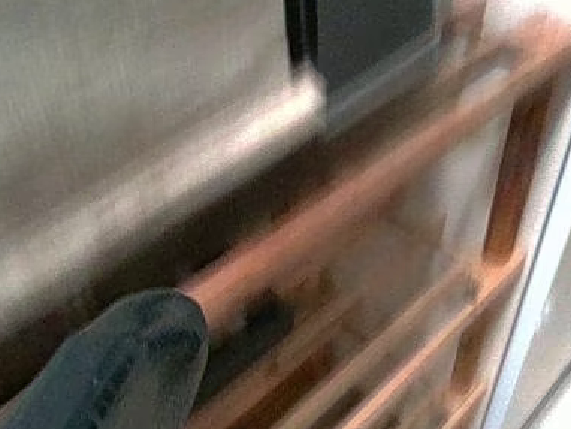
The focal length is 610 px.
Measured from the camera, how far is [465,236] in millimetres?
497

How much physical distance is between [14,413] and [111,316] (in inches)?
0.71

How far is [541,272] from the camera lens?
47.1cm

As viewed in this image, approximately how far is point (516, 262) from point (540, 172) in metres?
0.082

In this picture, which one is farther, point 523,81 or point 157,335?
point 523,81

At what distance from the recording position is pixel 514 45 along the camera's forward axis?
1.148ft

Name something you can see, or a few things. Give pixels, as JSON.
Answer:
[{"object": "wooden rack", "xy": [372, 280]}]

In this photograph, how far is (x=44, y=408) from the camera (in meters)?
0.064

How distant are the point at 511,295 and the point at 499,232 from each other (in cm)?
8.0

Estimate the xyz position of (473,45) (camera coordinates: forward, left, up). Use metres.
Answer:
(0.358, -0.111, 0.100)

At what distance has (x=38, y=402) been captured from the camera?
6.6cm

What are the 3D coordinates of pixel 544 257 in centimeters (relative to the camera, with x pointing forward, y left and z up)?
(46.1, -20.4, -3.4)

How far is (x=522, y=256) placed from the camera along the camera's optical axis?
463 millimetres

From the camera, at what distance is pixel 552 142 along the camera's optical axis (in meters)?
0.396

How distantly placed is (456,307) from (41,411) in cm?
44.9

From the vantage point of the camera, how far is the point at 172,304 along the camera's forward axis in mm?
89
